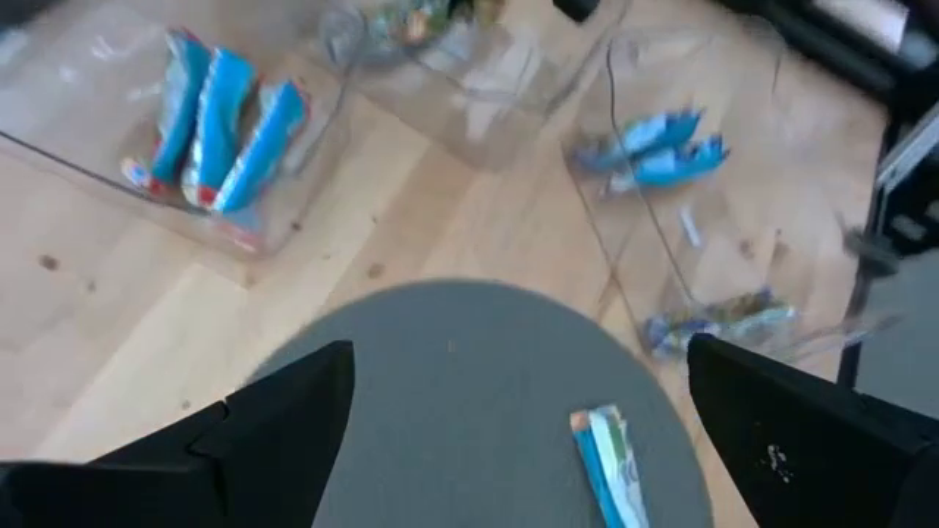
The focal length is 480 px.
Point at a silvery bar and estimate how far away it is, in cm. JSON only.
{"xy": [609, 462], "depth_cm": 33.9}
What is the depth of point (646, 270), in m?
0.419
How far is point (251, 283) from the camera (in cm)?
34.1
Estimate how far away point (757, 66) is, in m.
0.541
